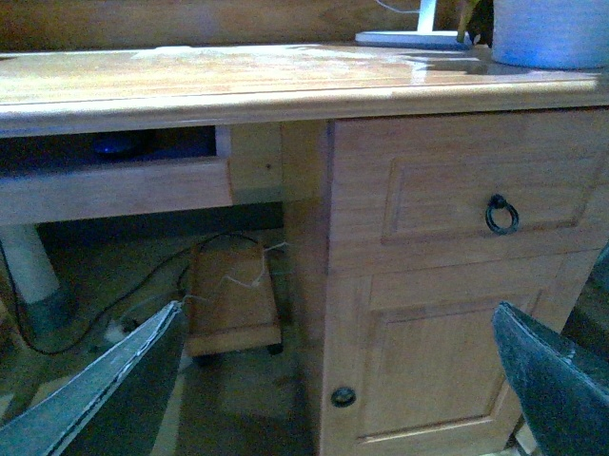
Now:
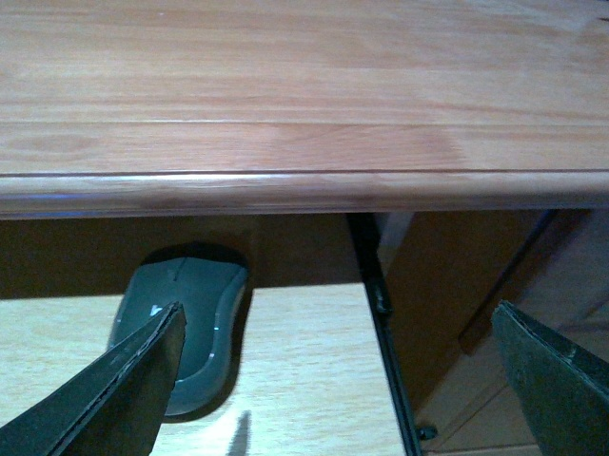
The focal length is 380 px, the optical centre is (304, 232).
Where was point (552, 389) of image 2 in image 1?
on the gripper
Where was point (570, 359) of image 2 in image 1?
on the gripper
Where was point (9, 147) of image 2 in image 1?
out of view
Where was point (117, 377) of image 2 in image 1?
on the gripper
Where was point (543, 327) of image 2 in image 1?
on the gripper
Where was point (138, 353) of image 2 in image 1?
on the gripper
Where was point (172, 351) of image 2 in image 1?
on the gripper
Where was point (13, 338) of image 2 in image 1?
out of view
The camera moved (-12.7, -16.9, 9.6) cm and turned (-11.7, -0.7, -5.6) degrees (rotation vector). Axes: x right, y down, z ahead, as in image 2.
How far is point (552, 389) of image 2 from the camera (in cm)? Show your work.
Same point in image 1: it moves with the camera, so can't triangulate
Depth by eye: about 8.0 cm
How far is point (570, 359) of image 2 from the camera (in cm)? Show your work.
Same point in image 1: it moves with the camera, so can't triangulate
Depth by eye: about 7.6 cm
